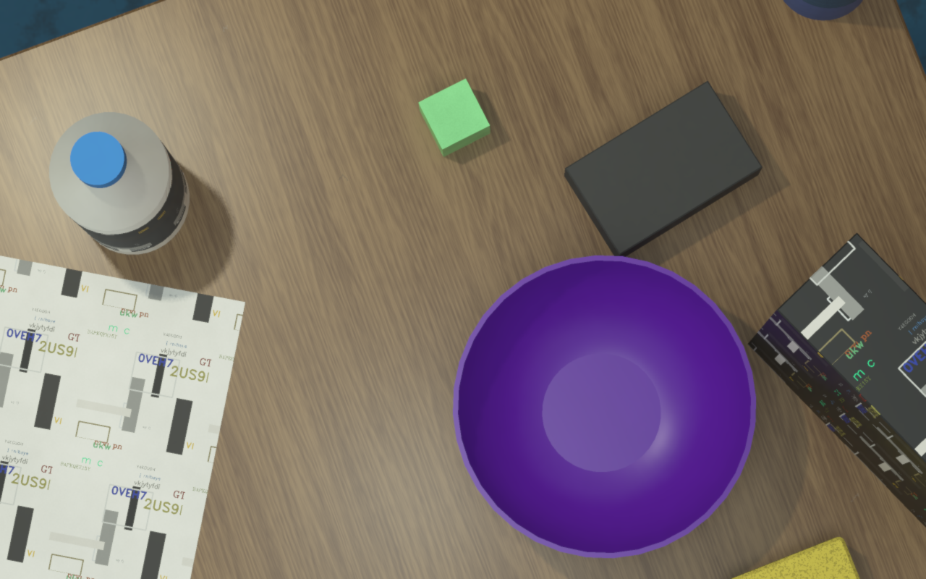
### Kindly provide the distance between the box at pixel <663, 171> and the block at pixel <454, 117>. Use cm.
13cm

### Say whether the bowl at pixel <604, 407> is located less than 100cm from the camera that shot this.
no

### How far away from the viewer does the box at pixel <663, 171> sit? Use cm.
191cm

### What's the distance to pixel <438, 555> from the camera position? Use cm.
193cm

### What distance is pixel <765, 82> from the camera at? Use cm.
196cm

